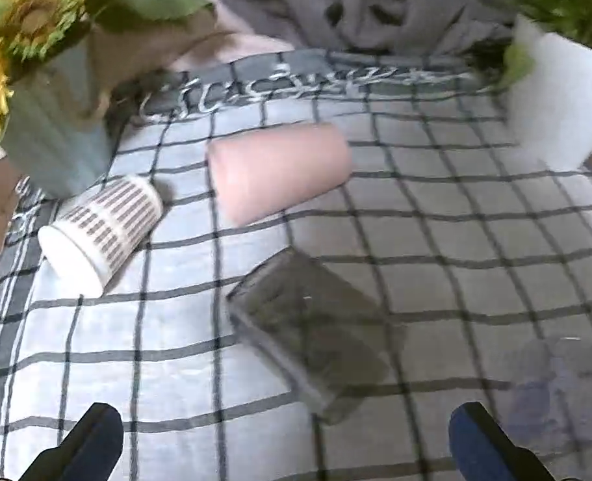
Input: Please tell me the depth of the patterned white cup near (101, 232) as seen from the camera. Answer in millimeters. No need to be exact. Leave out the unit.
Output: 278
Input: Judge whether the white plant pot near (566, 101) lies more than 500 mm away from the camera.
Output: no
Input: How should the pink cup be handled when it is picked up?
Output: It should be gripped gently across its sides and lifted steadily, as it is lying down and could roll.
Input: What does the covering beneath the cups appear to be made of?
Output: It appears to be made of woven fabric.
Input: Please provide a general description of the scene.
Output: Several cups, including a pink one, a white patterned one and a dark see-through one, lie on their sides on a white cloth with dark checked lines. Potted greenery and flowers stand at the upper corners, with bunched fabric behind. Two dark gripper tips are visible at the bottom of the view.
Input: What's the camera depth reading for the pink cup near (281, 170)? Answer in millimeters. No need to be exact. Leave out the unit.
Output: 310
